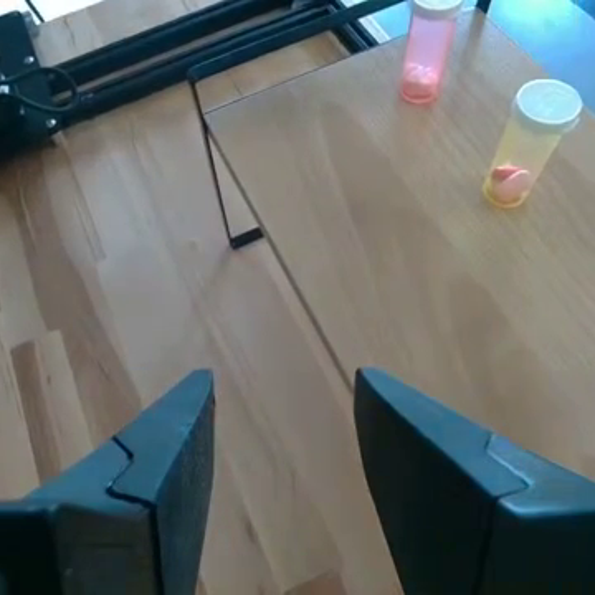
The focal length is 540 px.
Hey, how wide's the white cap seen at (549, 104)?
~2.6 cm
distance from camera to the white cap seen at (549, 104)?
~22.9 cm
I want to know how far the pink bottle seen at (432, 32) is from the camera.
~28.2 cm
